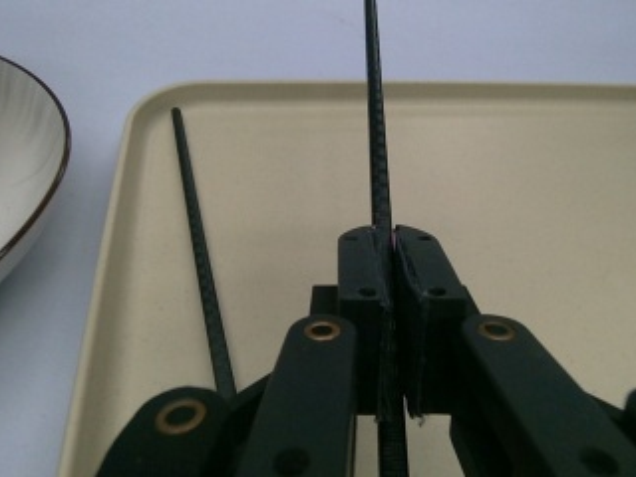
### quick check: the spot at (529, 52) or the spot at (245, 225) closer to cam?
spot at (245, 225)

### How far does the spot at (635, 54) lie from the point of view of this shot (metres)? Roughly is fine. Digits only.
0.34

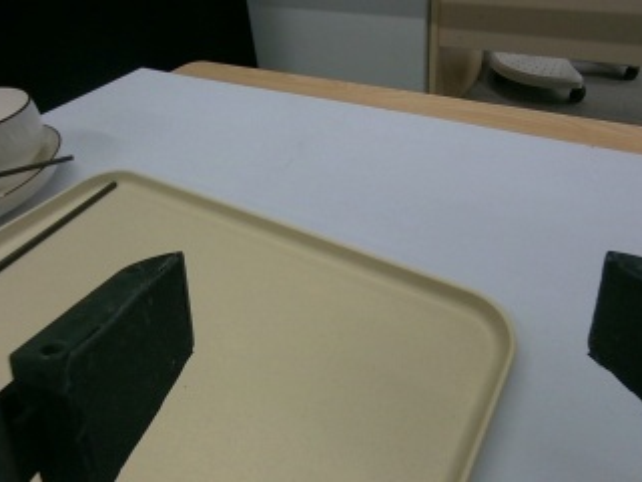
### quick check: the spot at (384, 438) or the spot at (578, 39) closer to cam?
spot at (384, 438)

### How far does the spot at (141, 233) lie from the point of view of this shot (metres)? Roughly is fine. Digits only.
0.35

